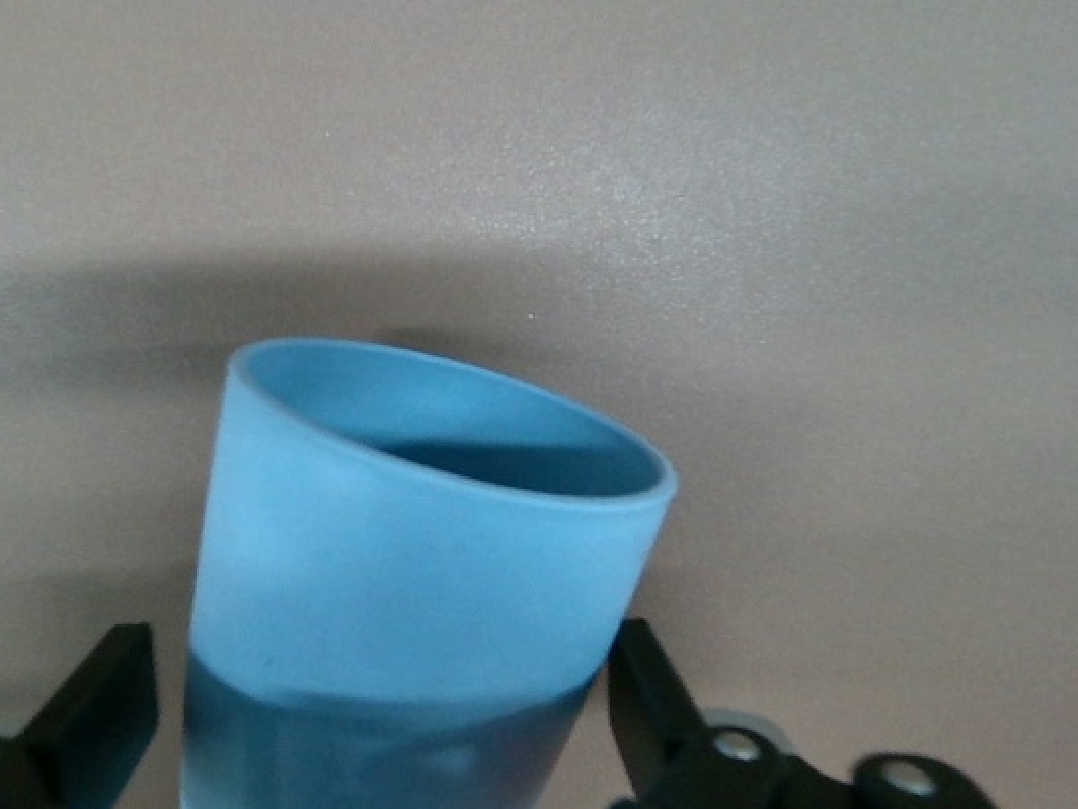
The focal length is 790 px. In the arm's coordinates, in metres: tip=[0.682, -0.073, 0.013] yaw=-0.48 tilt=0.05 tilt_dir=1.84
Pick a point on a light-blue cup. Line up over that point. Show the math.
Light-blue cup: at (432, 530)
Where the gripper would land: (382, 637)
Error right in the picture ≈ 0.012 m
Error up in the picture ≈ 0.041 m
Picture right, in the arm's axes = (cos(yaw), sin(yaw)) = (cos(-0.48), sin(-0.48)) = (0.887, -0.462)
Picture up, in the arm's axes = (-sin(yaw), cos(yaw)) = (0.462, 0.887)
Move = error right × picture right + error up × picture up = 0.012 × (0.887, -0.462) + 0.041 × (0.462, 0.887) = (0.030, 0.031) m
New position = tip + move = (0.682, -0.073) + (0.030, 0.031) = (0.712, -0.042) m
Length of the move = √(0.030² + 0.031²) = 0.043 m
Lined up already (within 0.02 m)? 0.043 ≥ 0.02, so no
